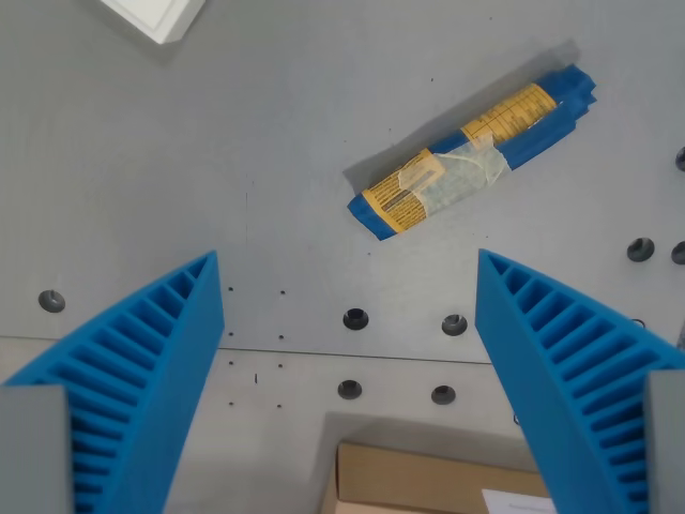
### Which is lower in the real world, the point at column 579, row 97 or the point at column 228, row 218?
the point at column 228, row 218

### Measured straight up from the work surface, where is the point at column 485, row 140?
about 2.9 cm

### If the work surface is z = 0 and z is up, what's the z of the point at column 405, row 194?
about 2.9 cm

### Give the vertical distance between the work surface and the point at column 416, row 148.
about 0.0 cm

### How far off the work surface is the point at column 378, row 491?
about 4.6 cm

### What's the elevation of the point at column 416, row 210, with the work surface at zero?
about 2.9 cm

